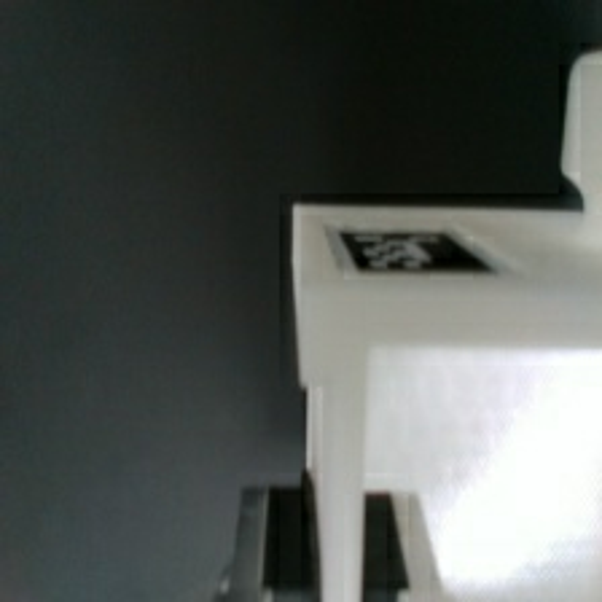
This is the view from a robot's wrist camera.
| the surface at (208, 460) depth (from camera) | 0.143 m |
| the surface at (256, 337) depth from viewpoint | 0.135 m |
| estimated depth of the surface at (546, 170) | 0.127 m |
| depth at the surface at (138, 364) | 0.135 m |
